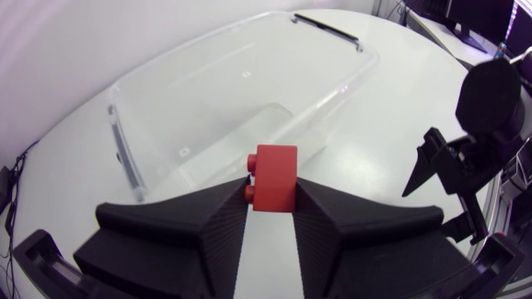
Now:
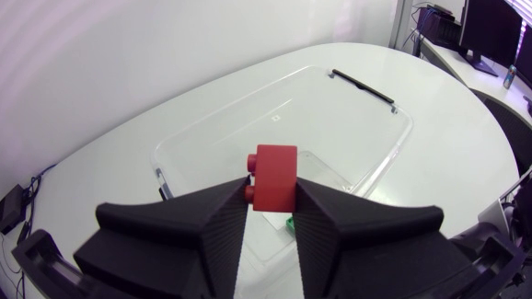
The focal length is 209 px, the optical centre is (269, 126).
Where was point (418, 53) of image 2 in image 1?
[404, 25]
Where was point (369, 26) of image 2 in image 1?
out of view
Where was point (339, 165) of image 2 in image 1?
[309, 117]
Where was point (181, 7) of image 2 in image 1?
out of view
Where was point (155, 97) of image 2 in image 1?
[130, 62]
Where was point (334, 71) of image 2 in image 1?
[296, 15]
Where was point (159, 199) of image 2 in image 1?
[127, 156]
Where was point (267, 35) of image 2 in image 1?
out of view
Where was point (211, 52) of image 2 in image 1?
[185, 16]
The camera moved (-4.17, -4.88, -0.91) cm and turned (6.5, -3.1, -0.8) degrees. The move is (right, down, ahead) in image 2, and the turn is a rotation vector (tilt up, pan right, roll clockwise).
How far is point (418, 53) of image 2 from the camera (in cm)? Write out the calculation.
Same point in image 1: (404, 25)
Lens distortion: too large to triangulate
Depth ≈ 117.0 cm
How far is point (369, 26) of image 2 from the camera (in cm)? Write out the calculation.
Same point in image 1: out of view, so can't triangulate
Depth ≈ 100.7 cm
